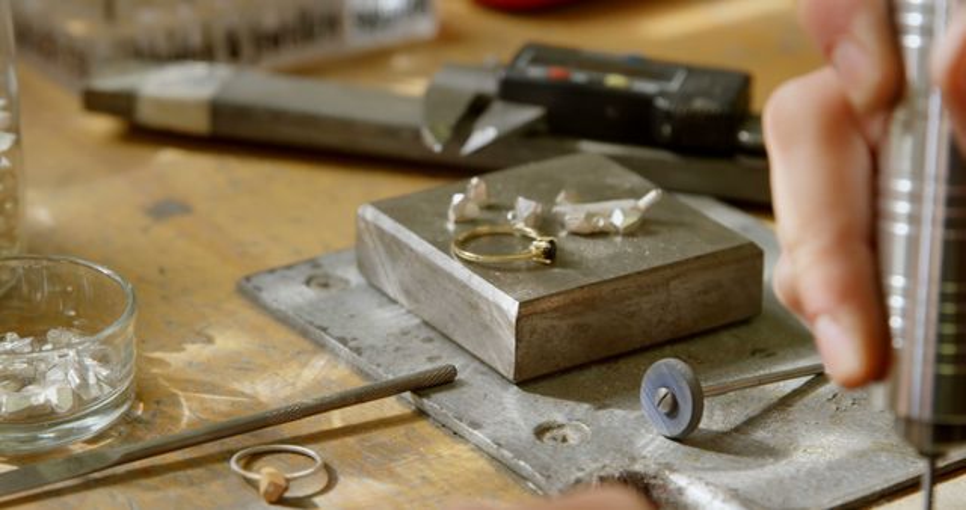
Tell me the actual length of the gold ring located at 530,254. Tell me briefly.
It's about 0.8 inches long.
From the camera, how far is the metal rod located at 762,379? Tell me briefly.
The metal rod located at 762,379 sits about 20.7 inches away.
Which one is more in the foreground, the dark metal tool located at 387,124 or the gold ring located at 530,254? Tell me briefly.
Pretty sure it's the gold ring.
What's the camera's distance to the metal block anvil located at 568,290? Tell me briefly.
20.9 inches from the camera.
